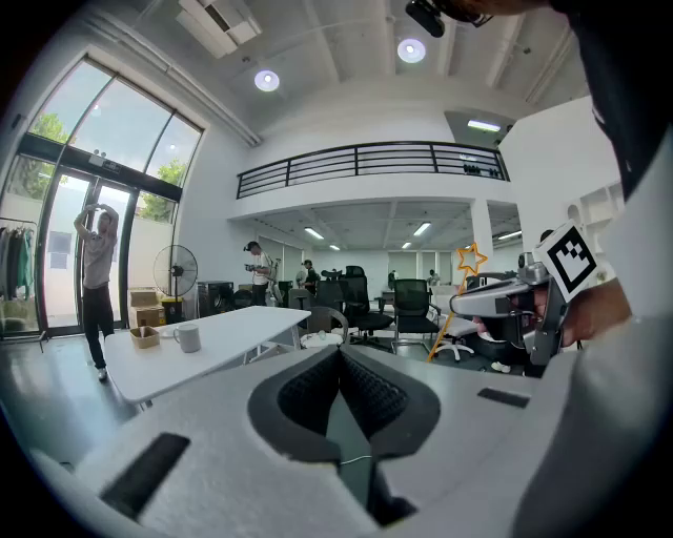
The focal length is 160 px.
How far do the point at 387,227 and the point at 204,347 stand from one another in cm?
496.6

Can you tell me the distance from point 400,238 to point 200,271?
21.123ft

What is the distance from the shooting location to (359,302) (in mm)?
2328

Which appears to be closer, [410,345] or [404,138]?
[410,345]

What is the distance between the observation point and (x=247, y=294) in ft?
10.047

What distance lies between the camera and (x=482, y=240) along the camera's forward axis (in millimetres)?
2128

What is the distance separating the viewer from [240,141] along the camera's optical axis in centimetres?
353.9

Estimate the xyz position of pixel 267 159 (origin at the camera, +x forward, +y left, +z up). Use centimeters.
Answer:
(362.0, 189.3, 296.5)

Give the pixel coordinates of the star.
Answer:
(469,259)

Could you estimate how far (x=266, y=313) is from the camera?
1190 millimetres

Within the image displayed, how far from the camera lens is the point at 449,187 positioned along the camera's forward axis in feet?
7.468

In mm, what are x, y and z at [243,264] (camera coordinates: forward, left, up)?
(4259, 2747, 111)

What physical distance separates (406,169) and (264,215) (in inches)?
152.98

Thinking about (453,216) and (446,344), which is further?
(453,216)

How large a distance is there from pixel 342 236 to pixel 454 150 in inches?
186.71

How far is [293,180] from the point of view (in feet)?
10.999

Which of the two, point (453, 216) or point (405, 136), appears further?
point (453, 216)

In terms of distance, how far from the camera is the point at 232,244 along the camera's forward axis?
3846 mm
